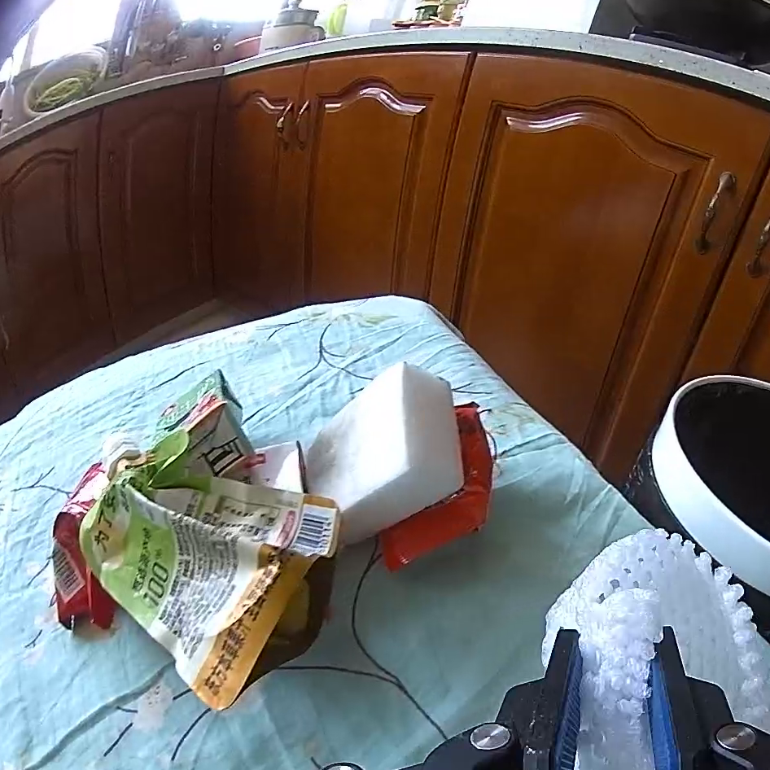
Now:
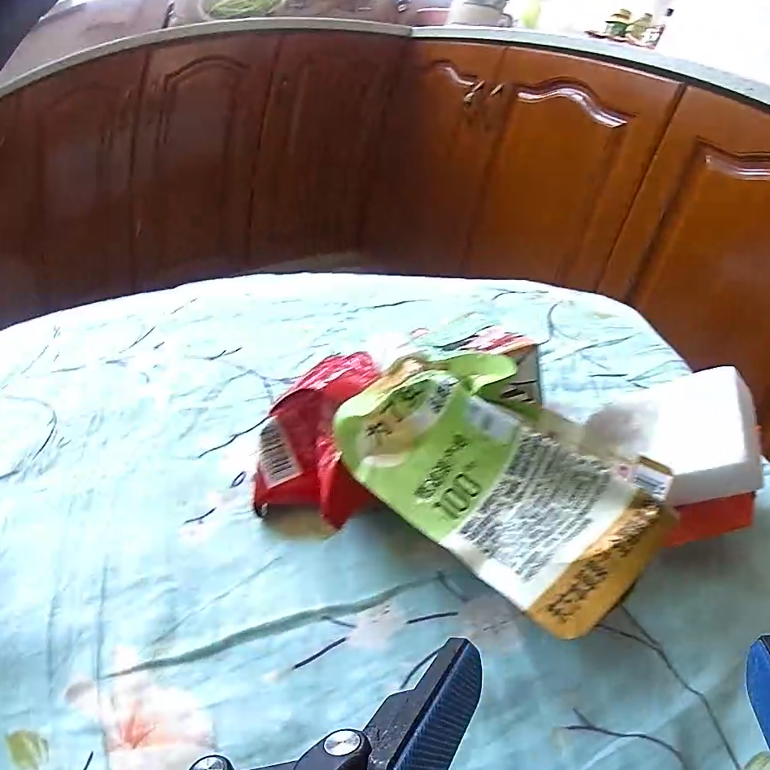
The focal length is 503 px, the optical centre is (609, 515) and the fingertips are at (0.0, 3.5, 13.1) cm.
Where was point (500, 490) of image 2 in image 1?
[180, 571]
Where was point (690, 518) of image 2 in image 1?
[409, 534]
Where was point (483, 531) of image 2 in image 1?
[174, 613]
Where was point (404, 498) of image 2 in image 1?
[127, 594]
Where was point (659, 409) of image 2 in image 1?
[349, 429]
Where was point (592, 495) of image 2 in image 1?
[233, 560]
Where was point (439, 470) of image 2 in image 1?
[142, 562]
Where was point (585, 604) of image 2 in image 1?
[230, 674]
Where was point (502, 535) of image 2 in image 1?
[184, 615]
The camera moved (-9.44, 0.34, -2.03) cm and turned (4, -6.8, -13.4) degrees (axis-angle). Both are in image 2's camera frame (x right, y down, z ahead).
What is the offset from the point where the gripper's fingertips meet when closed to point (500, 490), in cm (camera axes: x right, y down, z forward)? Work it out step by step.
Same point in image 1: (180, 571)
Lens distortion: too large to triangulate
Depth by eye: about 15.6 cm
Right of the camera = (x - centre x) * depth / focal length = (500 - 609) * 15.6 / 503 = -3.4 cm
Down from the camera = (y - centre y) * depth / focal length = (490 - 515) * 15.6 / 503 = -0.8 cm
Offset = (right, down, depth) - fingertips = (-3.4, -0.8, 15.6) - (0.0, 3.5, 13.1) = (-3.4, -4.3, 2.5) cm
Between the fingers? no
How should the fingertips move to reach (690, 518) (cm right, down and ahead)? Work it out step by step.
Same point in image 1: (409, 534)
Lens distortion: small
Corrected for the turn = (409, 534) rotated by (-4, 6.8, 13.4) degrees = (472, 529)
Parallax in x = 472 - 690 = -218 px
Pixels from centre = 472 - 609 = -137 px
Depth = (focal length * move right - pixels from centre * move ahead) / parallax = (503 * (-9.44) - (-137) * (-2.03)) / (-218) = (-4748.32 - 278.11) / (-218) = -5026.43 / (-218) = 23.1 cm
Right of the camera = (x - centre x) * depth / focal length = (690 - 609) * 23.1 / 503 = 3.7 cm
Down from the camera = (y - centre y) * depth / focal length = (518 - 515) * 23.1 / 503 = 0.1 cm
Offset = (right, down, depth) - fingertips = (3.7, 0.1, 23.1) - (0.0, 3.5, 13.1) = (3.7, -3.4, 10.0) cm
Between the fingers? no
